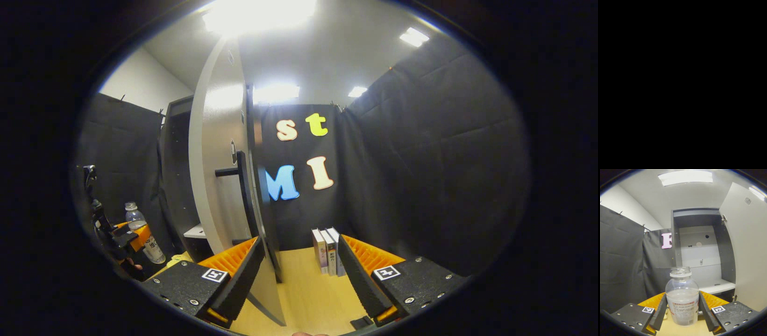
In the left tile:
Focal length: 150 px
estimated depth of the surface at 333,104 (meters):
1.42
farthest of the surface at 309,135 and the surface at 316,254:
surface at 309,135
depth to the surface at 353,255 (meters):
0.10
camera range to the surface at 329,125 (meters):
1.31
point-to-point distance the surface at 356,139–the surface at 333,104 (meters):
0.62
